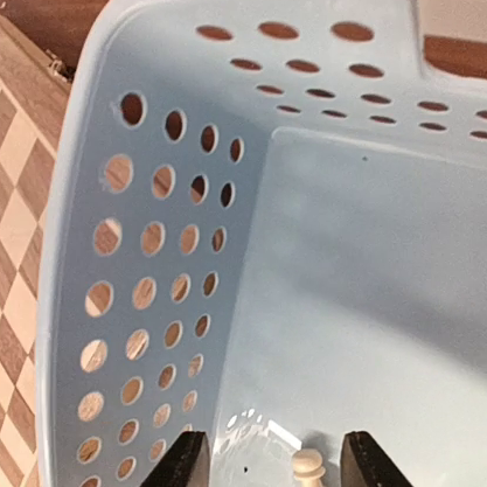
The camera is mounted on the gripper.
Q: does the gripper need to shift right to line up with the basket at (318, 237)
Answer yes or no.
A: yes
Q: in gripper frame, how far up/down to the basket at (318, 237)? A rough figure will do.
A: 33 mm up
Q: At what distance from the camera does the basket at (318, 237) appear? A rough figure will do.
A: 137 mm
